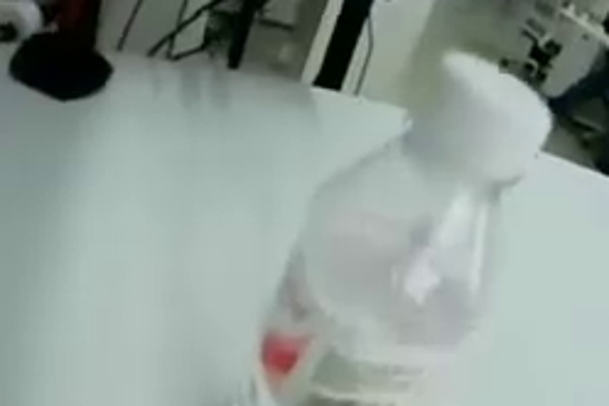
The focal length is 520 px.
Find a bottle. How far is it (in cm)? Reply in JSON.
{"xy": [379, 296], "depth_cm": 13.2}
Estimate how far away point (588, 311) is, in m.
0.379
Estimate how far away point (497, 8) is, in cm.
420.4
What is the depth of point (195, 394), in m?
0.231
